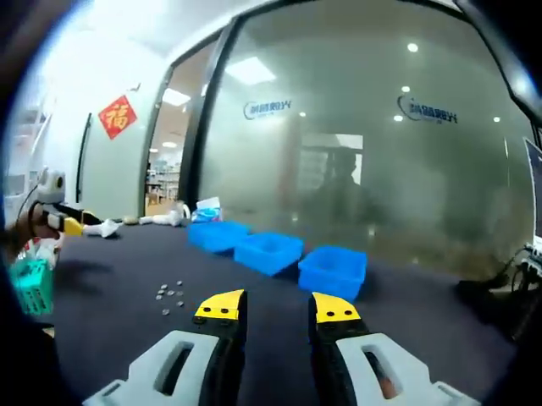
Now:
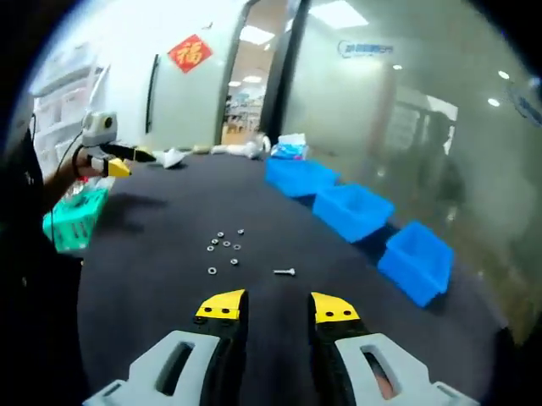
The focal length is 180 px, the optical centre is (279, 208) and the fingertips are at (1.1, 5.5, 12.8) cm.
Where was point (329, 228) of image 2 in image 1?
[251, 269]
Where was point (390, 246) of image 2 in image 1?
[304, 267]
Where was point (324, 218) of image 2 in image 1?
[245, 262]
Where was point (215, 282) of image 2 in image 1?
[169, 320]
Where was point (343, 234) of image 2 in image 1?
[264, 271]
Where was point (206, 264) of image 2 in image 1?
[158, 309]
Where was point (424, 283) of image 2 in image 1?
[344, 283]
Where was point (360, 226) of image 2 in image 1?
[277, 261]
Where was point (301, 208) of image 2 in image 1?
[224, 260]
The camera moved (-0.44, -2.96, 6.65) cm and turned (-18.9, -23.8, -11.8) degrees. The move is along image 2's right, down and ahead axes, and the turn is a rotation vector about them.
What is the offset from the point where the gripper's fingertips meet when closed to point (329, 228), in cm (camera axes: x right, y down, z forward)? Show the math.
Match in image 1: (251, 269)
Lens distortion: too large to triangulate
Estimated depth ~ 32.3 cm
Right of the camera ~ 9.4 cm
Down from the camera ~ 3.7 cm
From the fingertips = (right, down, depth) - fingertips = (9.4, 3.7, 32.3) - (1.1, 5.5, 12.8) = (8.3, -1.8, 19.5) cm
If I closed now, would that point be between the fingertips? no
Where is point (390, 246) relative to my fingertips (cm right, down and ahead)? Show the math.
Match in image 1: (304, 267)
Lens distortion: too large to triangulate
Estimated depth ~ 21.9 cm
Right of the camera ~ 16.0 cm
Down from the camera ~ 5.4 cm
From the fingertips = (right, down, depth) - fingertips = (16.0, 5.4, 21.9) - (1.1, 5.5, 12.8) = (14.9, -0.1, 9.1) cm
If I closed now, would that point be between the fingertips? no
